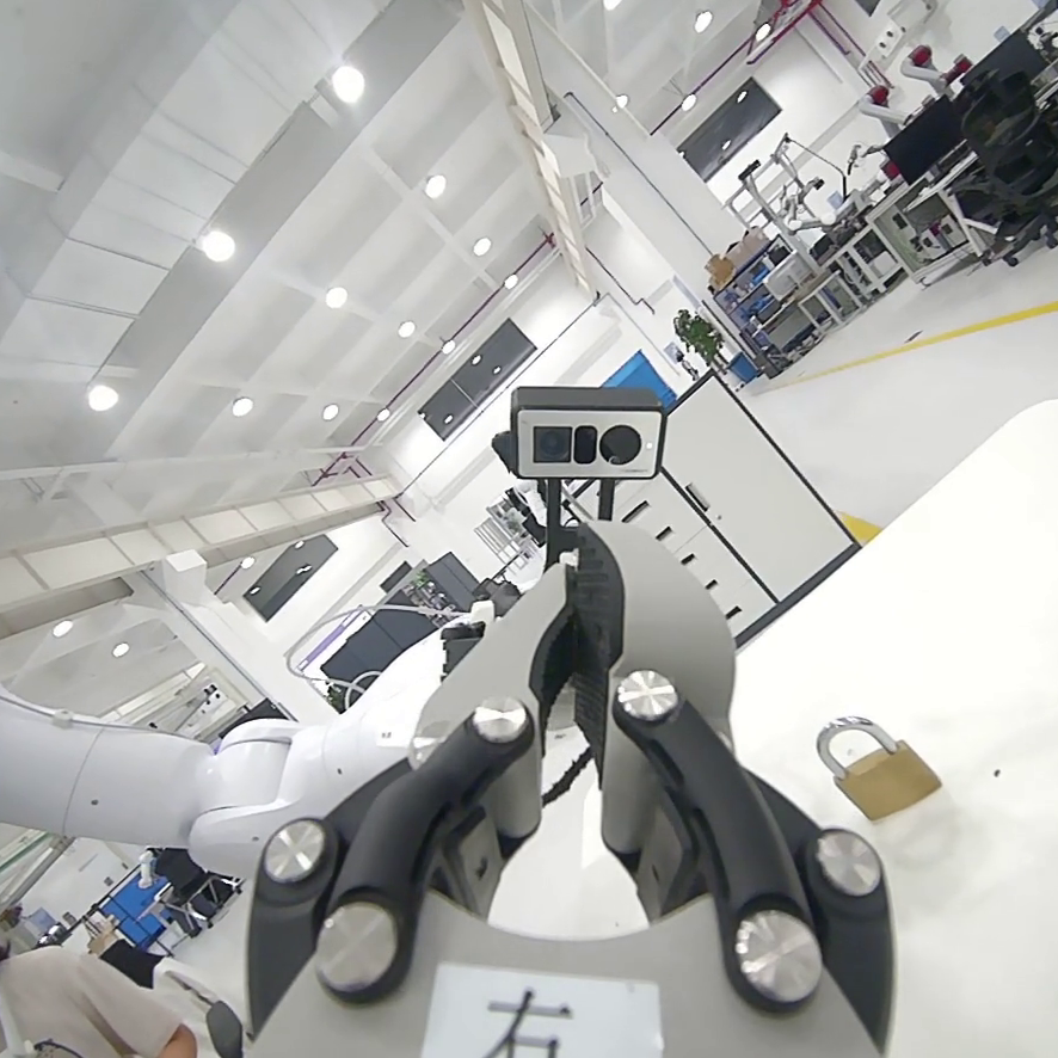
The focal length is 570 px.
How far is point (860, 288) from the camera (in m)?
5.342
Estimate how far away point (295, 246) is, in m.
3.760
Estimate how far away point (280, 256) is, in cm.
372.9
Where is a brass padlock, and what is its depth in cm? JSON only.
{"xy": [886, 780], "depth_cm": 30.4}
